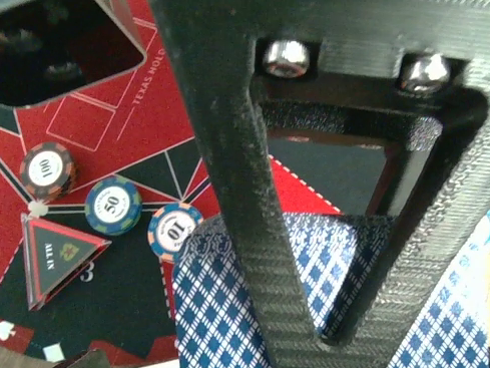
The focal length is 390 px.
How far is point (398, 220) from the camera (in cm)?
7.2
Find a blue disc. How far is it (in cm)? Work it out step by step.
Pixel: (114, 202)
Edges: (113, 176), (113, 235)
Span in pixels = 235 - 176 = 59 px
True span ~ 4.2 cm
Depth = focal length * true span / span in pixels = 390 * 4.2 / 59 = 27.8 cm
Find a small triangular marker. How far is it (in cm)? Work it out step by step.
Pixel: (58, 251)
Edges: (40, 307), (66, 226)
Span in pixels = sqrt((66 - 40)**2 + (307 - 226)**2) = 85 px
True span ~ 5.9 cm
Depth = focal length * true span / span in pixels = 390 * 5.9 / 85 = 27.1 cm
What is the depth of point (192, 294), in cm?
8.1
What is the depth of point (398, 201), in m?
0.10
